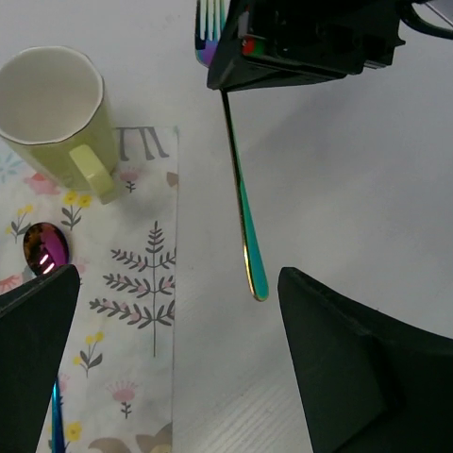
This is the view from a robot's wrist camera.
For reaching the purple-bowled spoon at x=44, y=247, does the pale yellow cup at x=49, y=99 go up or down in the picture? down
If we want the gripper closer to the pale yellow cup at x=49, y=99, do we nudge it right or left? left
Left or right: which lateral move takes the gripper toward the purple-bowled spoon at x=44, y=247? left
